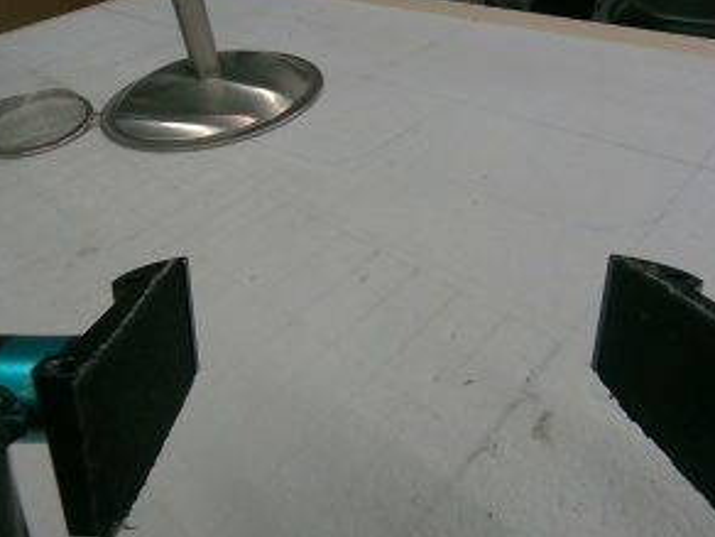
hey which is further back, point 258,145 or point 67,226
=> point 258,145
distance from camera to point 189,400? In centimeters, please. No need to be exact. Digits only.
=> 17
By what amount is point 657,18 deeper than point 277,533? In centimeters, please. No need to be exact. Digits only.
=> 82
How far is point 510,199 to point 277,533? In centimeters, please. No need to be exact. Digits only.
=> 17
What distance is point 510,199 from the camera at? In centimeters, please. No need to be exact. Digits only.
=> 24
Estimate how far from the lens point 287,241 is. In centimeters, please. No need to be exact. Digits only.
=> 23
